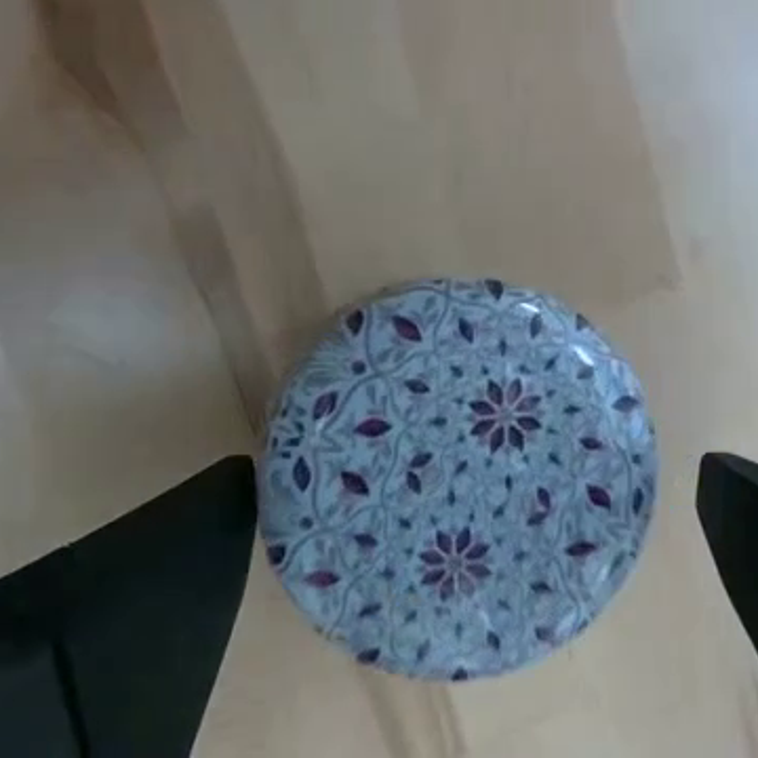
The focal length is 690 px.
**Give the end-effector-frame move to the stubby round holder seen at [460, 479], all three parts. Answer in m.**
left 0.006, up 0.006, back 0.006

